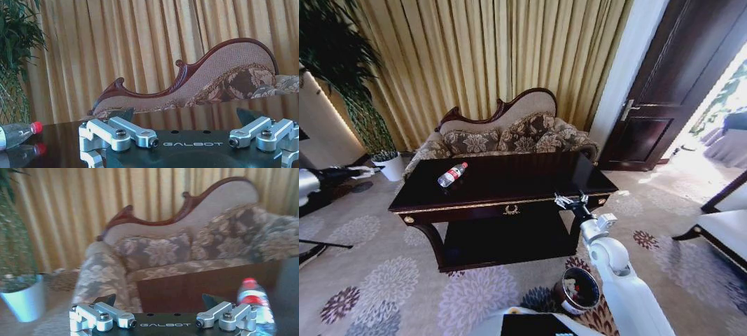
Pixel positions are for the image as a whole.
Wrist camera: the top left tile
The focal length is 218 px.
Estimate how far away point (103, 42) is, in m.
2.53
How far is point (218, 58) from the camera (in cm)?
184.8
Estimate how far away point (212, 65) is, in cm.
184.6
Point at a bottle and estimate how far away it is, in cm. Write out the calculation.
Pixel: (17, 132)
Endpoints: (19, 123), (22, 143)
Size in pixels = sqrt((22 - 19)**2 + (143 - 123)**2) = 20 px
Actual size ~ 5.5 cm
Depth = focal length * actual size / size in pixels = 218 * 5.5 / 20 = 60.0 cm
